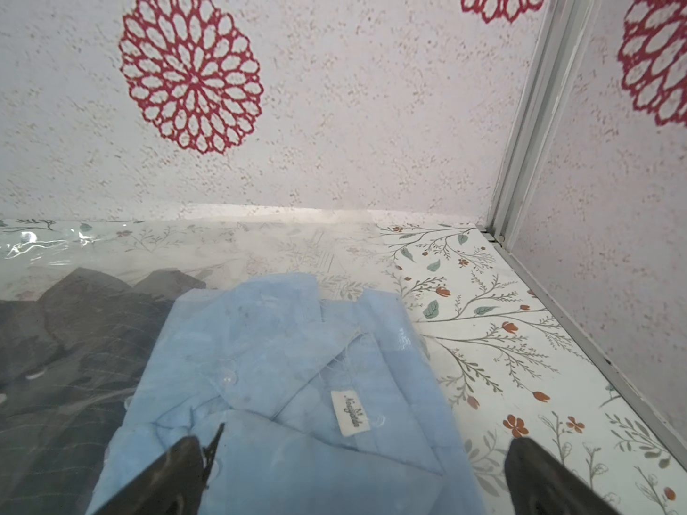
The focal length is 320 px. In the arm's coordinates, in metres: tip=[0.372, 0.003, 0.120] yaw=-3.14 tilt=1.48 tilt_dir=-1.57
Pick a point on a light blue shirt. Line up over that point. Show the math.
Light blue shirt: pixel (290, 372)
Where the gripper would land: below the image
Gap right in the image: about -0.046 m
Gap up in the image: about 0.101 m
Image right, in the arm's axes = (cos(yaw), sin(yaw)) = (cos(-3.14), sin(-3.14)) = (-1.000, -0.002)
Image up, in the arm's axes = (-sin(yaw), cos(yaw)) = (0.002, -1.000)
Move = gap right * image right + gap up * image up = -0.046 * (-1.000, -0.002) + 0.101 * (0.002, -1.000) = (0.046, -0.101) m
Target = tip + move = (0.372, 0.003) + (0.046, -0.101) = (0.418, -0.098) m
Distance to move = sqrt(0.046^2 + (-0.101)^2) = 0.111 m
Lined up before moving (within 0.02 m)? 0.111 >= 0.02, so no
